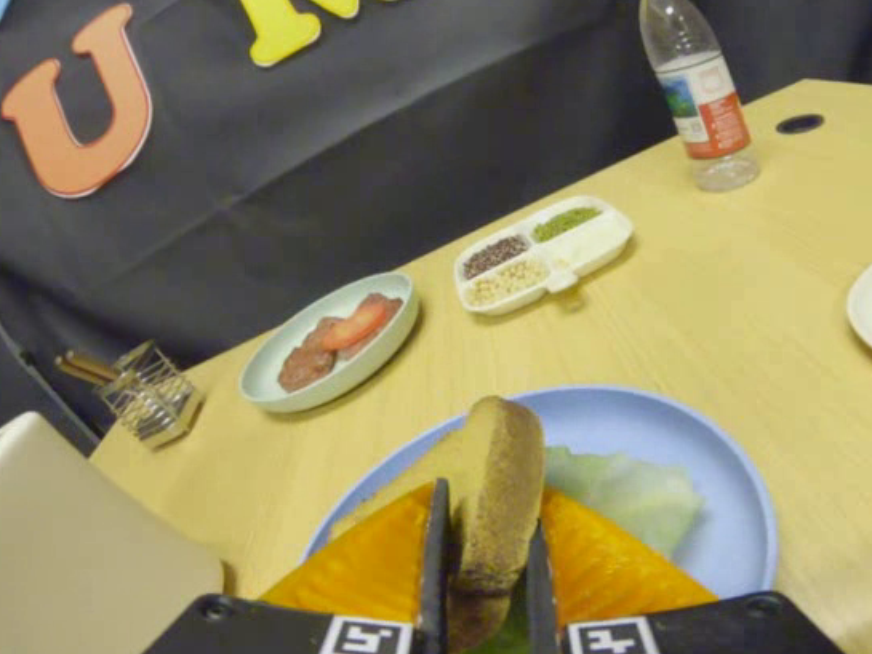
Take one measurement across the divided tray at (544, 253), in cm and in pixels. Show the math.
Real size ≈ 17.0 cm
Edges: (459, 297), (624, 215)
Size in pixels = √((624 - 459)² + (297 - 215)²) = 184 px
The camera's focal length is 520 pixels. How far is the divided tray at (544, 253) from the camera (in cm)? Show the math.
Distance from the camera = focal length · real size / size in pixels = 520 · 17.0 / 184 = 48.0 cm
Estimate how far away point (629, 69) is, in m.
0.729
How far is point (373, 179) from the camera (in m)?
0.723
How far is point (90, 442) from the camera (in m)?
0.682
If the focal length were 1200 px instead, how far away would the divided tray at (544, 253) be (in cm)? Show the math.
Distance from the camera = focal length · real size / size in pixels = 1200 · 17.0 / 184 = 110.9 cm
